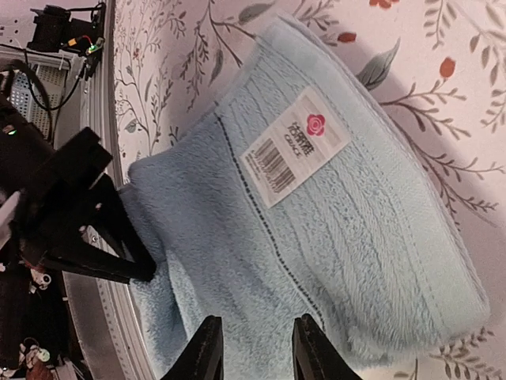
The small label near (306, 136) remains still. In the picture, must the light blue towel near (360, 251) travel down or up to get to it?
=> Up
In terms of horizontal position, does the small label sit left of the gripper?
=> No
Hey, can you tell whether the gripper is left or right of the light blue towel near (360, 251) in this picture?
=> Left
